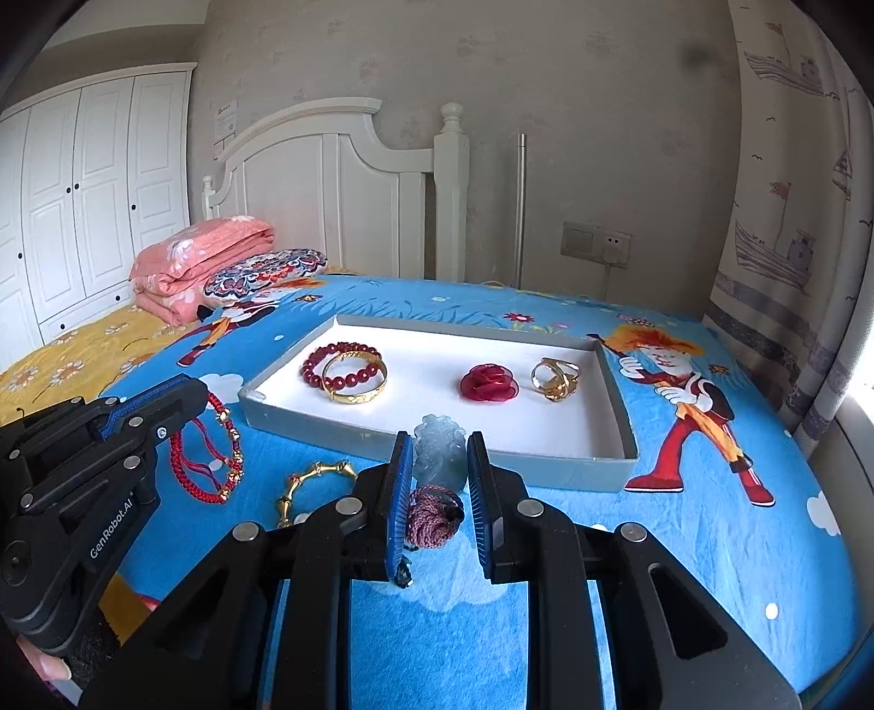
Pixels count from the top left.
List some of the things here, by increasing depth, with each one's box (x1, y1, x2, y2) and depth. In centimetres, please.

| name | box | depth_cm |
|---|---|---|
| gold bangle bracelet | [277, 460, 357, 529] | 20.8 |
| shallow white box | [240, 316, 638, 491] | 23.4 |
| red fabric flower | [460, 364, 519, 402] | 26.7 |
| gold bangle bracelet | [531, 358, 581, 402] | 27.1 |
| red bead bracelet | [300, 342, 381, 391] | 28.9 |
| patterned pillow | [204, 248, 327, 302] | 73.1 |
| white wall socket | [561, 222, 632, 268] | 73.7 |
| folded pink blanket | [130, 215, 274, 297] | 82.9 |

